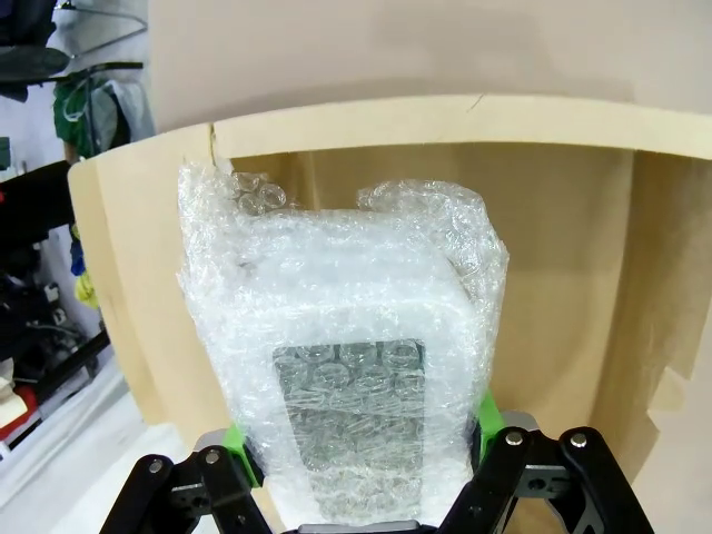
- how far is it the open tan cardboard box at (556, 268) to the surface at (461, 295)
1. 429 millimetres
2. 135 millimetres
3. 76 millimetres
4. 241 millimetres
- 2. 135 millimetres
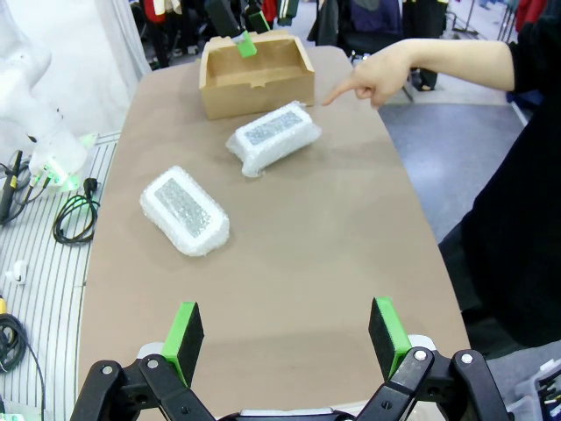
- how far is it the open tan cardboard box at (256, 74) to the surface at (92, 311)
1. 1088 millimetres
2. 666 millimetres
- 2. 666 millimetres
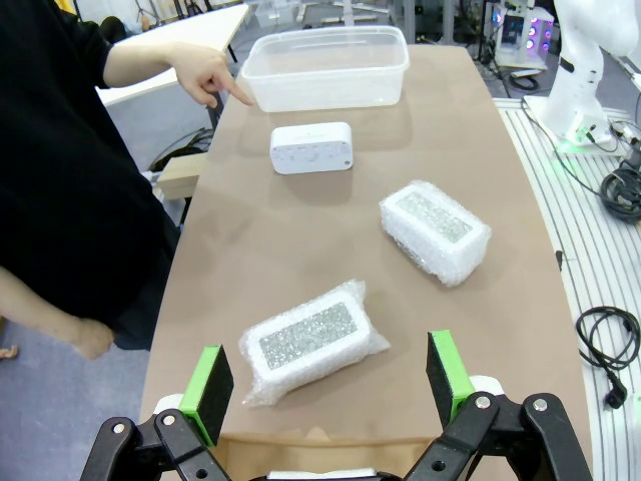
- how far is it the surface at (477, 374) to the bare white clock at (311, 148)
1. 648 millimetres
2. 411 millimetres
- 2. 411 millimetres
